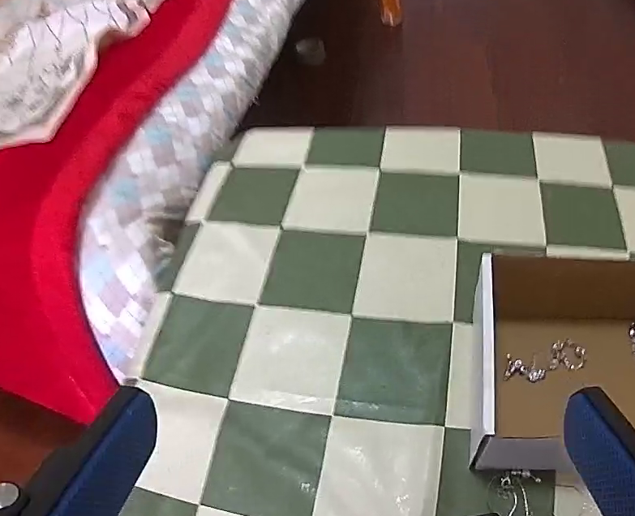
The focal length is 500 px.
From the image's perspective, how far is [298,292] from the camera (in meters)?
0.39

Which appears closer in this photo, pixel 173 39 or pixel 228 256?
pixel 228 256

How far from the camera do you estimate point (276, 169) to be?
0.48 meters

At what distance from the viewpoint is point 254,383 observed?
34.4 centimetres

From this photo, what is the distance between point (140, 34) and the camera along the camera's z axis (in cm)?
65.5

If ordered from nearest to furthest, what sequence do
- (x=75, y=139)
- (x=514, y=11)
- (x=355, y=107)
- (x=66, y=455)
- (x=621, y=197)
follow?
(x=66, y=455), (x=621, y=197), (x=75, y=139), (x=355, y=107), (x=514, y=11)

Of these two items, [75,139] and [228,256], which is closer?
[228,256]

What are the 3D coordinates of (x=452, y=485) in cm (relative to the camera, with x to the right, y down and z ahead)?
(8.1, 14.2, 27.9)

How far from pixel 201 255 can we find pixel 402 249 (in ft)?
0.56

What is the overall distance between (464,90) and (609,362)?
1.11 metres

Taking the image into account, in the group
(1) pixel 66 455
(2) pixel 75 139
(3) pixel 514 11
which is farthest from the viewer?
(3) pixel 514 11

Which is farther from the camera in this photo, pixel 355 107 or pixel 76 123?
pixel 355 107

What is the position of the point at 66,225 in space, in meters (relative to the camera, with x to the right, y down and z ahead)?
(-0.231, -0.029, 0.416)

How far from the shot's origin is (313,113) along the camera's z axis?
4.182 feet

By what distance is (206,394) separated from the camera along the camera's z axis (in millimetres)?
343

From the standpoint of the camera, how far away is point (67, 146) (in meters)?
0.47

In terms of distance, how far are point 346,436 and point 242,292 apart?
0.479 feet

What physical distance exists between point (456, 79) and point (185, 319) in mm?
1168

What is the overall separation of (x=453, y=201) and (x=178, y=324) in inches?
10.03

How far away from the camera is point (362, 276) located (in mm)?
389

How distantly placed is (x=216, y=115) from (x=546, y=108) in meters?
0.96

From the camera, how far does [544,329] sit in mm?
331

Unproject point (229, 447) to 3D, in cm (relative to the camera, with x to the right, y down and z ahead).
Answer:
(-6.1, 12.8, 31.7)
